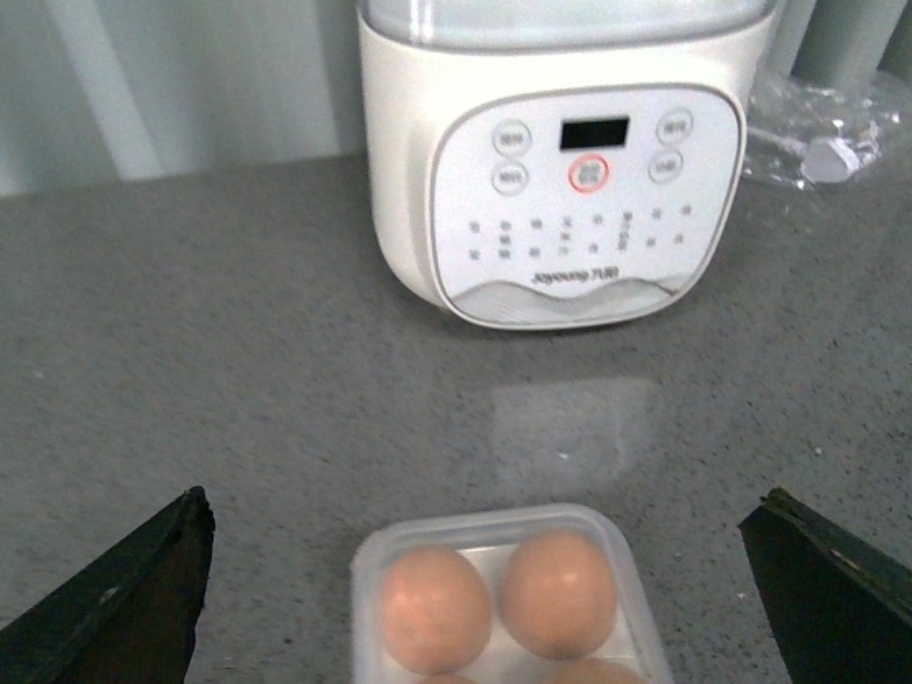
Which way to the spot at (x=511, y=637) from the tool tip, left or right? Right.
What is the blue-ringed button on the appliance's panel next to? The ringed button is red, not blue, and it sits just below the dark display.
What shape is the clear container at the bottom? It looks rectangular with rounded corners.
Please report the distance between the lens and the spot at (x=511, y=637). 22.1 cm.
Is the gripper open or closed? It is open.
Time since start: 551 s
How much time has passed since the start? 551 seconds have passed since the start.
